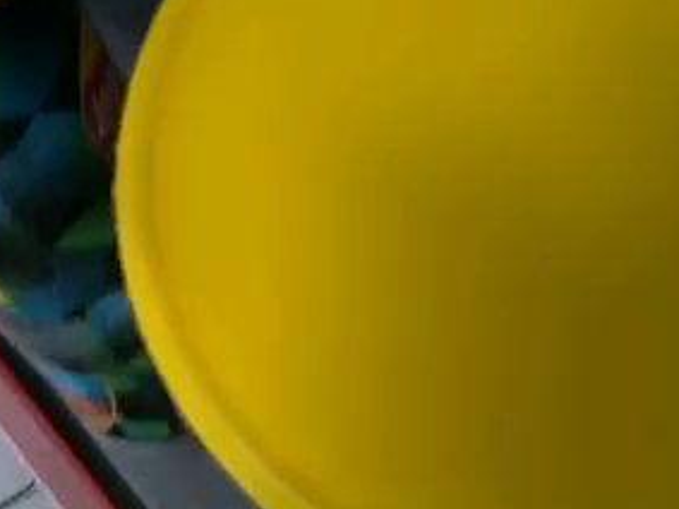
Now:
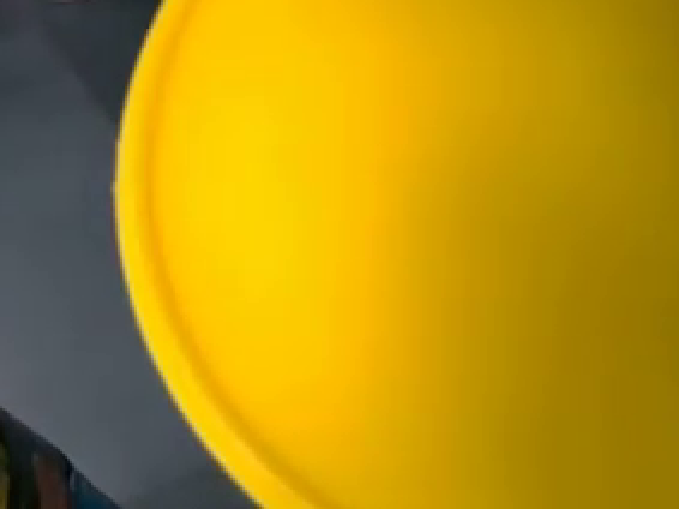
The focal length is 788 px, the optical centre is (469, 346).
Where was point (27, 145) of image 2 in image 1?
hidden
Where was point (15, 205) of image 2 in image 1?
hidden
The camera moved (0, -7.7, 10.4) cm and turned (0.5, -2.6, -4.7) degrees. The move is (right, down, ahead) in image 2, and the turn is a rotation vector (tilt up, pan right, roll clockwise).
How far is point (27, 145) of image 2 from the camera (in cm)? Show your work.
In image 1: hidden, so can't triangulate
Depth ≈ 32.5 cm
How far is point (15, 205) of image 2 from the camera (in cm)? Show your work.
In image 1: hidden, so can't triangulate
Depth ≈ 31.0 cm
